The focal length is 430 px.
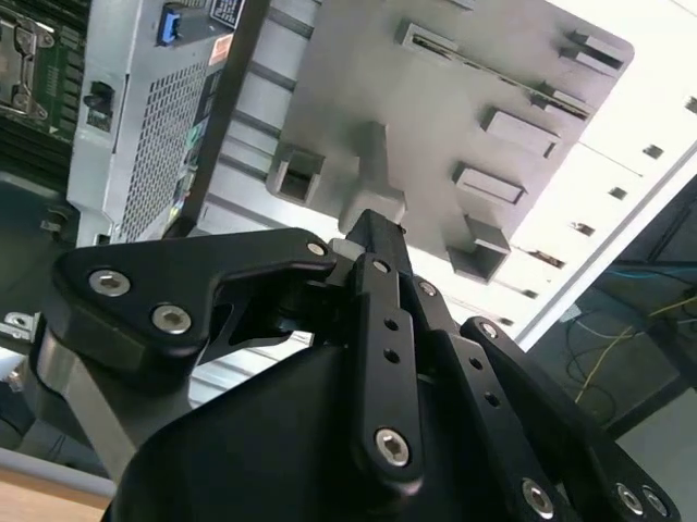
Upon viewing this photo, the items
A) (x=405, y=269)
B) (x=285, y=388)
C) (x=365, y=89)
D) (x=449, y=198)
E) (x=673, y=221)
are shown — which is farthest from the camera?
(x=673, y=221)

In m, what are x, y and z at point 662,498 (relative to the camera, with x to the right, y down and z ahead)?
(0.062, 0.048, 0.084)

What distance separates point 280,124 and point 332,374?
0.292 m

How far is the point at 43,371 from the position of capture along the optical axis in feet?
0.259

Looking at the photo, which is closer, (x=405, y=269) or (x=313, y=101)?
(x=405, y=269)

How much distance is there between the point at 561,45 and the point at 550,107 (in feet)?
0.143

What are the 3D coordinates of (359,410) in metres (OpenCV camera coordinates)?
(0.002, 0.024, 0.069)

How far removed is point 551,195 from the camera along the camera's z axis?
1.197ft

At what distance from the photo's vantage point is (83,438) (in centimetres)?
8.2

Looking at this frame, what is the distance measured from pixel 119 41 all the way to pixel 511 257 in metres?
0.347

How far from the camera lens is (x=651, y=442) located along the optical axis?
1.595 meters

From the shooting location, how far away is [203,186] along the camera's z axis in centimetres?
35.2

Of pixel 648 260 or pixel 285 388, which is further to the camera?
pixel 648 260

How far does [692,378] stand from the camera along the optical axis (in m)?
1.200

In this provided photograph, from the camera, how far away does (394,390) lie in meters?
0.077

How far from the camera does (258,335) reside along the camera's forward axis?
0.366 ft

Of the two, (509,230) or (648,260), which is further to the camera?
(648,260)

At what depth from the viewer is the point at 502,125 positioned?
0.319 metres

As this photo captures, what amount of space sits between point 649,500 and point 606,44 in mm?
292

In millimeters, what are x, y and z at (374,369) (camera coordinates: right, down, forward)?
(5, 20, 79)

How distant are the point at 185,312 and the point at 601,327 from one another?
1.653 metres

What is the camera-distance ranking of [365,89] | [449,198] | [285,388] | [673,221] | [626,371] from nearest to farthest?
[285,388] → [365,89] → [449,198] → [673,221] → [626,371]
